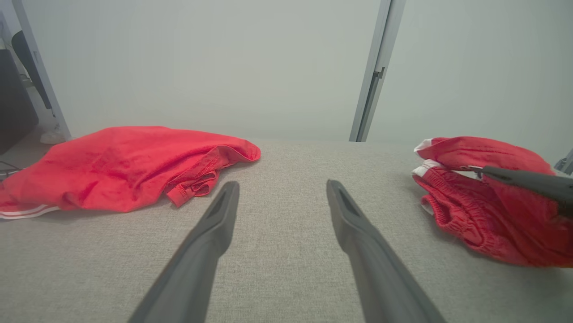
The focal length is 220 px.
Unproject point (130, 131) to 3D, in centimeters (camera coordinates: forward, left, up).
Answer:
(28.7, 20.4, 3.4)

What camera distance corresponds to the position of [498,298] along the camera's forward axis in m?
0.19

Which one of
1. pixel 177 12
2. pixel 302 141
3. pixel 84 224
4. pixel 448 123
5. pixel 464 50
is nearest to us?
pixel 84 224

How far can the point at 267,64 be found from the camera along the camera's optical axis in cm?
65.9

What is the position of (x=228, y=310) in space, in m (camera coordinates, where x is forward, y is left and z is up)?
(0.174, 0.046, -0.121)

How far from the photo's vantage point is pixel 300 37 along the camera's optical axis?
631 millimetres

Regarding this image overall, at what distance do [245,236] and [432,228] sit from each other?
0.22 metres

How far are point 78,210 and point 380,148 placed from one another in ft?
1.63

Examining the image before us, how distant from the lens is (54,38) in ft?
1.83

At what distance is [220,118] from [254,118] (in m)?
0.11

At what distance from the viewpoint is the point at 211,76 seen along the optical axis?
65.8 cm

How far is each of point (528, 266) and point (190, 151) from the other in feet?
1.32

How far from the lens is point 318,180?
1.074 ft

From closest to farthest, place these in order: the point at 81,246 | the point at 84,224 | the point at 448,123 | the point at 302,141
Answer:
the point at 81,246
the point at 84,224
the point at 302,141
the point at 448,123

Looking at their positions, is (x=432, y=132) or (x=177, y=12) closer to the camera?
(x=177, y=12)

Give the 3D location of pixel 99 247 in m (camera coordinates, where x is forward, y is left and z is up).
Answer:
(0.212, 0.184, -0.089)

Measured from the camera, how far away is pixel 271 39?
62.8 cm

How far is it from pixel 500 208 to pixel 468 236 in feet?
0.16

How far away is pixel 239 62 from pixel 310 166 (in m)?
0.44

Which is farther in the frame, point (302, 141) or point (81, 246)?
point (302, 141)

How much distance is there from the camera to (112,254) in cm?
20.7

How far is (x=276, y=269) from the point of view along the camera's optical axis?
8.01 inches

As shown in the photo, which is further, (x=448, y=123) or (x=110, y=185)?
(x=448, y=123)
